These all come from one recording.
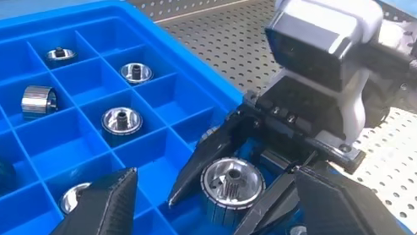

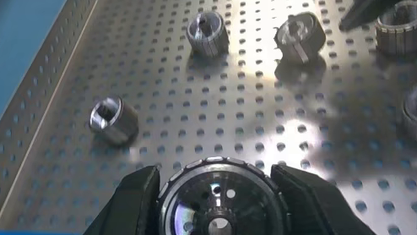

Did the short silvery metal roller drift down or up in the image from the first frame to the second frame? up
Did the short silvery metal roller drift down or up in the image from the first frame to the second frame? up
